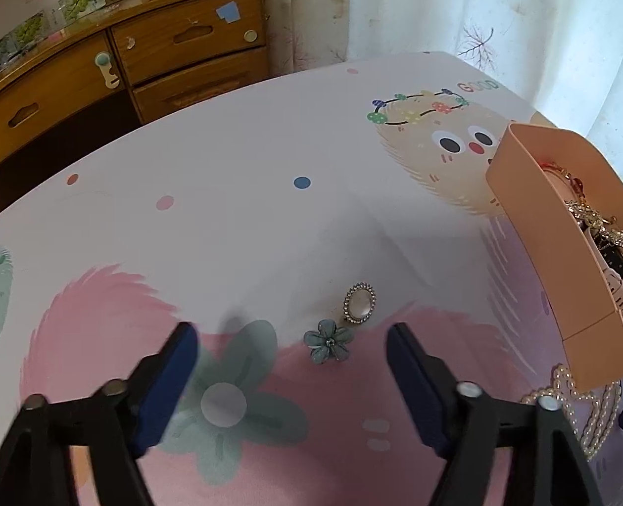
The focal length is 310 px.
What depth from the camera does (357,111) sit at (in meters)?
0.239

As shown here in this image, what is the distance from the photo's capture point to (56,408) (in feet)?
0.183

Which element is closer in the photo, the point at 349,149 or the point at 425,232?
the point at 425,232

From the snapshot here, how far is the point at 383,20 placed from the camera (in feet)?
1.105

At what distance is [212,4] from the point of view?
453 millimetres

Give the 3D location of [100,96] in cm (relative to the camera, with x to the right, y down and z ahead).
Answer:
(-44.7, -33.9, 47.4)

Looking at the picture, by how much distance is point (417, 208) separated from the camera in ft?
0.596

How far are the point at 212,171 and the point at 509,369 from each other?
22.1 centimetres

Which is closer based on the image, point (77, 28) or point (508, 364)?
point (508, 364)

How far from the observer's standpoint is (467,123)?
0.240 meters

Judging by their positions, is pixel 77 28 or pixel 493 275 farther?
pixel 77 28

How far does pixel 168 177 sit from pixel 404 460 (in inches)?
8.76

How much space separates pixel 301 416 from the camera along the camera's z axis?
0.120m

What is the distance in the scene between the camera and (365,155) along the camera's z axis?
207 millimetres

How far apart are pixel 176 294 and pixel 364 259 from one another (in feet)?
0.336

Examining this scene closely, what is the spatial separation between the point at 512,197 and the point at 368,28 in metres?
0.343

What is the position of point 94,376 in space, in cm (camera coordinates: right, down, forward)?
(-11.3, 6.7, 12.1)
